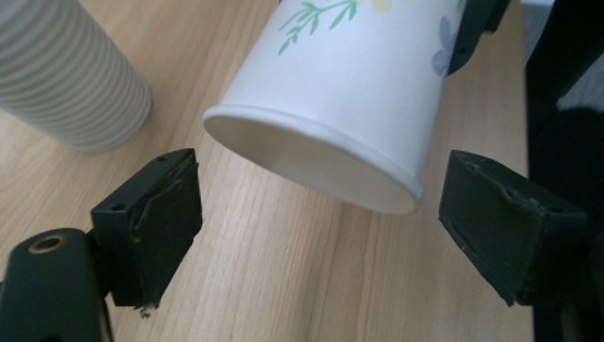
1. Estimate the camera's range to the point at (251, 250).
0.183 metres
2. Nearer to camera: the point at (321, 281), or the point at (532, 218)?
The point at (532, 218)
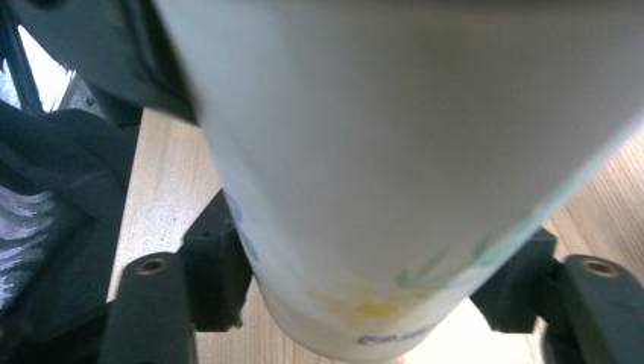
3. Estimate the camera's range to the point at (63, 252).
0.220 metres
4. Nearer to camera: the point at (239, 254), or the point at (170, 219)?
The point at (239, 254)
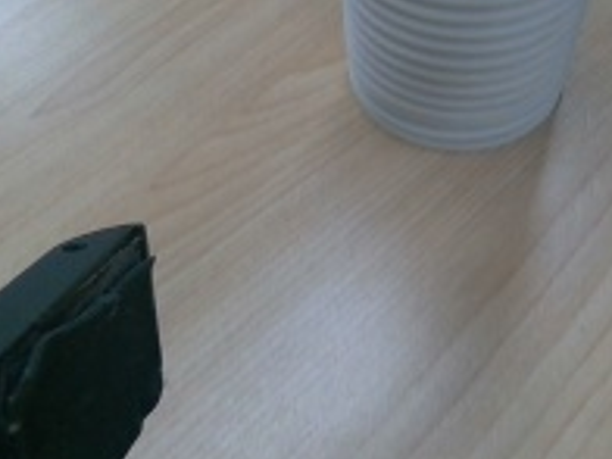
5. Estimate the camera's range to the point at (426, 416).
0.172 metres
6. Nearer to camera: the point at (547, 416), or the point at (17, 192)?
The point at (547, 416)
